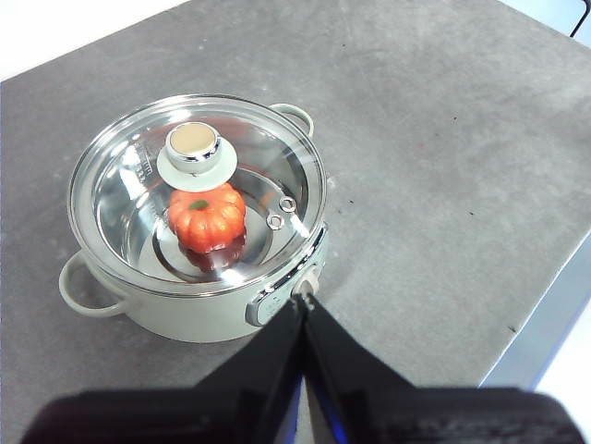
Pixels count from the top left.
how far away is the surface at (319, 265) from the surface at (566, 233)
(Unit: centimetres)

I'd say 36.4 centimetres.

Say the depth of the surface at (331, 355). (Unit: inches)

Maybe 3.6 inches.

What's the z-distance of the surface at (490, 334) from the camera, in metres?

Maybe 0.479 metres.

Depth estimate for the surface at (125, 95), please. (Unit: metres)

The depth is 0.658 metres.

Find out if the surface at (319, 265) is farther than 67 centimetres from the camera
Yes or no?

No.

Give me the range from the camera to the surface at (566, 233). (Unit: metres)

Roughly 0.560 metres from the viewpoint.

